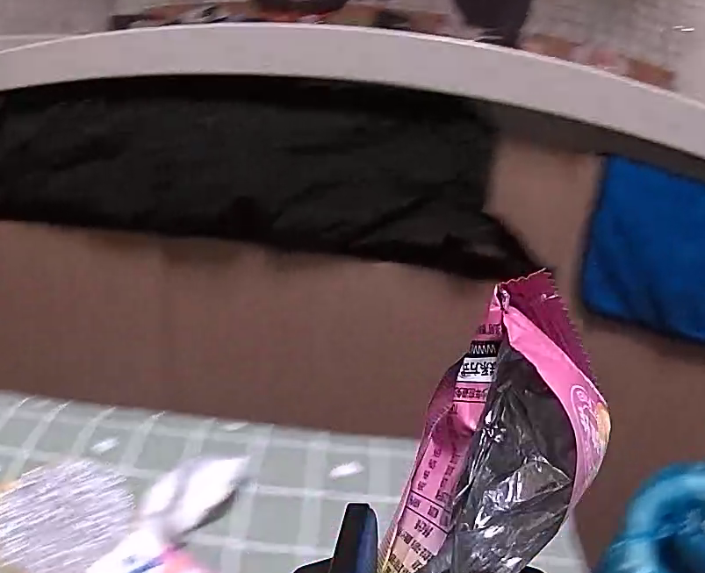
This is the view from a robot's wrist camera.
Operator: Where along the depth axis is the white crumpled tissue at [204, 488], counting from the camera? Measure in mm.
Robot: 335 mm.
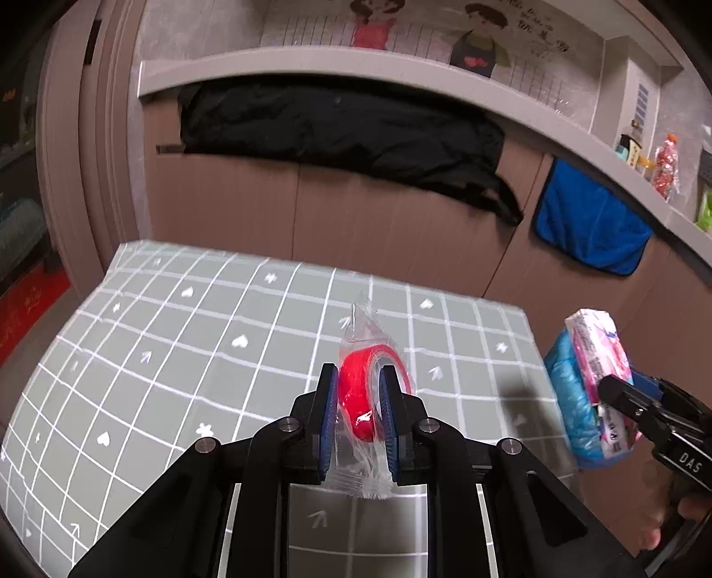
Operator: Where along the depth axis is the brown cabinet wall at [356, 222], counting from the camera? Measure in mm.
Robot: 532 mm.
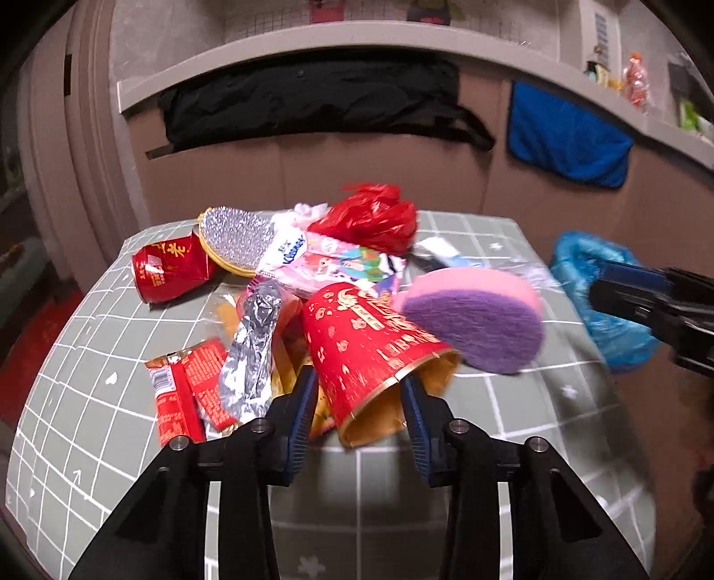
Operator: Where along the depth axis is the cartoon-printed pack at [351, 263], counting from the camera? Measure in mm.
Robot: 214 mm.
